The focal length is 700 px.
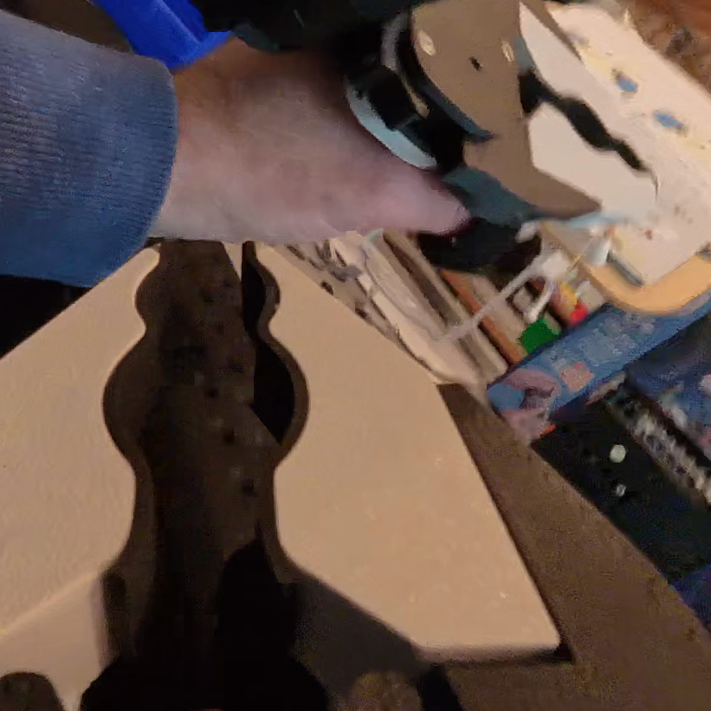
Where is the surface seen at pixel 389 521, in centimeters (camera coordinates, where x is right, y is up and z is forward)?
(0.3, -1.8, 7.9)

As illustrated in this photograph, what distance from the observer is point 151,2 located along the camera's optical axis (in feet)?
1.97

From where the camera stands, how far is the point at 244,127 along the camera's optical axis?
0.641 ft

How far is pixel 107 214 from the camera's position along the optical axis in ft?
0.60

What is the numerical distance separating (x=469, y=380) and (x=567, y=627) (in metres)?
0.68

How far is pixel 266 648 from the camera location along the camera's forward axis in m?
0.19

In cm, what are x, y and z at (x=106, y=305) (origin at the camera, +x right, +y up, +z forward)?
(-4.0, 0.8, 10.4)

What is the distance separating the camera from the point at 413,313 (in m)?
0.72

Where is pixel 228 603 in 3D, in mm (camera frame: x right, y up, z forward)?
(-37, -69, 197)

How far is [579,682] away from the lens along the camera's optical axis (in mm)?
68

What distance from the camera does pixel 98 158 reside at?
6.88 inches

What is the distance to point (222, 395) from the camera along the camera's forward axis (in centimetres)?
26.4

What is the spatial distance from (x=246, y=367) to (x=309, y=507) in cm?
22.2

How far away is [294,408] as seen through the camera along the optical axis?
0.317 feet
